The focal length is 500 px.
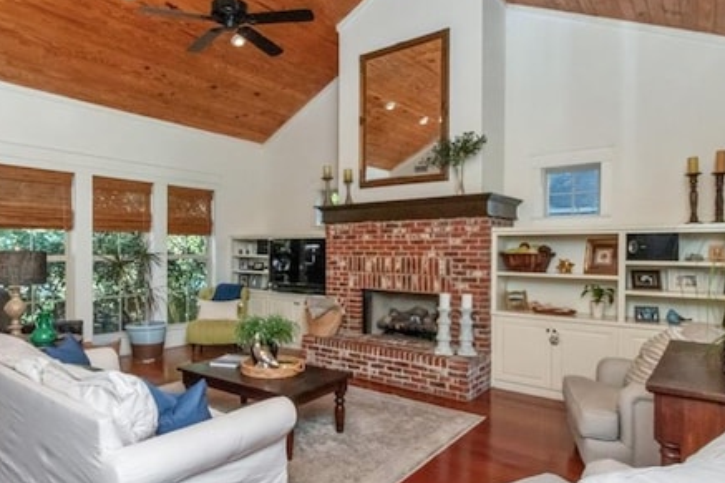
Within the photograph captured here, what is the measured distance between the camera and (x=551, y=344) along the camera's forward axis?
4.49 metres

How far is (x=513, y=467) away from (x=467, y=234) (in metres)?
2.27

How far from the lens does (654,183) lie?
4621 mm

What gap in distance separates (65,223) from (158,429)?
4.21 metres

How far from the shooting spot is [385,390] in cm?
459

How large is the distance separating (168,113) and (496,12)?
388 centimetres

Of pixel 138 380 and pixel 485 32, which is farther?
pixel 485 32

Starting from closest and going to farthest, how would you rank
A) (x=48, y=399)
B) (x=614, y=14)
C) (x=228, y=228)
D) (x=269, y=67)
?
(x=48, y=399) → (x=614, y=14) → (x=269, y=67) → (x=228, y=228)

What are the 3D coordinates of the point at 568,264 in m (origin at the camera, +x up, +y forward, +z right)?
(-0.22, 4.82, 1.86)

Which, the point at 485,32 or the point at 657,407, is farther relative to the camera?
the point at 485,32

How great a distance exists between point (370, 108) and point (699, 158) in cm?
298

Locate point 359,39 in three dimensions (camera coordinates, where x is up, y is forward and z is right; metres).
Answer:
(2.23, 5.63, -0.06)

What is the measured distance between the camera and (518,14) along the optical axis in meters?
5.25

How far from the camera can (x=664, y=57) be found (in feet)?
15.0

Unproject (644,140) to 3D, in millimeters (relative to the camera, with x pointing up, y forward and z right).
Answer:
(864, 4653, 2401)

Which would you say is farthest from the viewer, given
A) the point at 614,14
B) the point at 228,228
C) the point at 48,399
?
the point at 228,228

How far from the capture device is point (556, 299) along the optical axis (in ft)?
16.3

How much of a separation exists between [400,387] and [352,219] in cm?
187

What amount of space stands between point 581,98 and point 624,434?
3.21m

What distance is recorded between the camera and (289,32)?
554cm

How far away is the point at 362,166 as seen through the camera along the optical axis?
5583mm

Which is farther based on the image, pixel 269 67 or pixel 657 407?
pixel 269 67

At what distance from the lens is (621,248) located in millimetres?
4308
